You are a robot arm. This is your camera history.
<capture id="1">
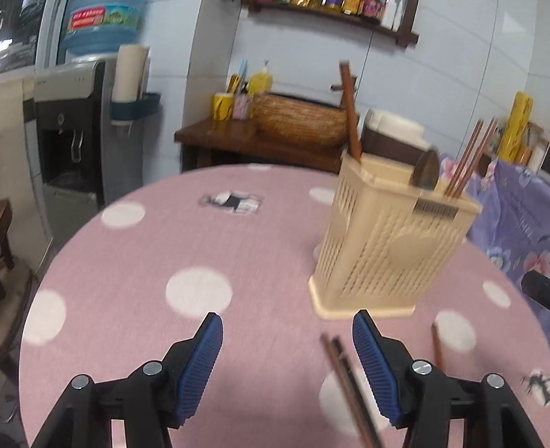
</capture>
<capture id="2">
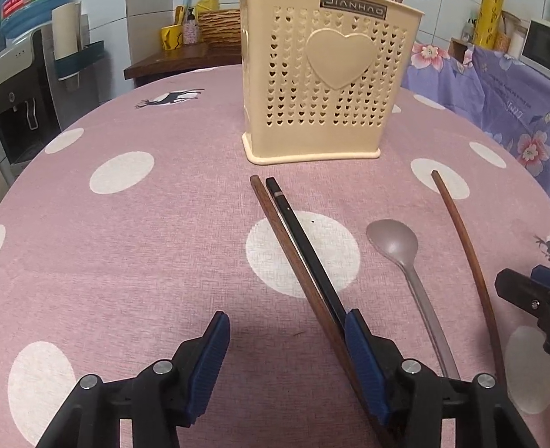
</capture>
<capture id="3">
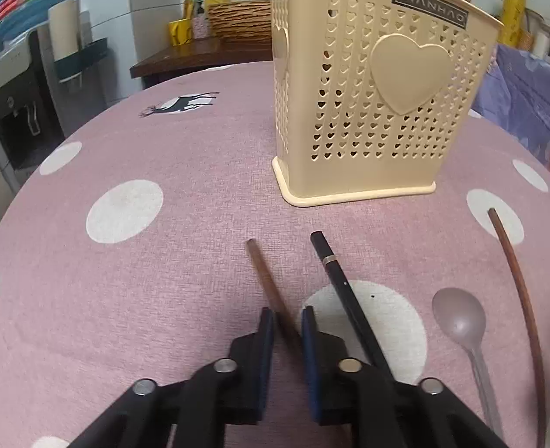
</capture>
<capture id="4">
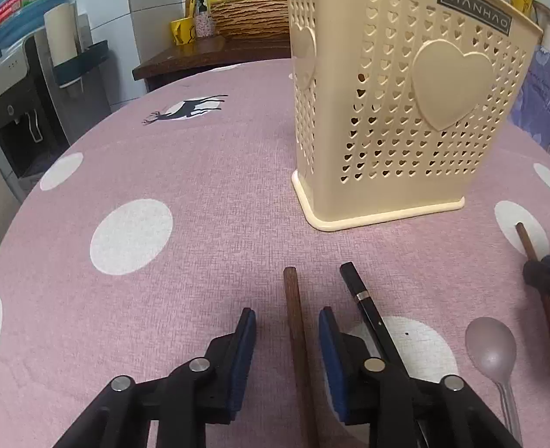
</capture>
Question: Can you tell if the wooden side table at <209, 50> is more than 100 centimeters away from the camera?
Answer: no

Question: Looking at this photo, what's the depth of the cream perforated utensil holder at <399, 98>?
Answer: 10.0 centimeters

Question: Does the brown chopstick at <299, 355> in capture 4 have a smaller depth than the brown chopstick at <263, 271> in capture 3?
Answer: yes

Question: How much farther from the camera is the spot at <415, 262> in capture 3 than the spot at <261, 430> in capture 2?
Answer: 5.9 centimeters

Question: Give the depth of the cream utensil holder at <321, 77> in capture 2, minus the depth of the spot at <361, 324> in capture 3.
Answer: 5.8 centimeters

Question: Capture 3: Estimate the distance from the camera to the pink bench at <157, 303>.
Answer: 13.3 centimeters

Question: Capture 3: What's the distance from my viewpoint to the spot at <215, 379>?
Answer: 6.7 centimeters

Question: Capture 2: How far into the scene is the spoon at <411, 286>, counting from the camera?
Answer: 14.5 centimeters

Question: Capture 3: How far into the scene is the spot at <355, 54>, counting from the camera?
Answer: 10.7 centimeters

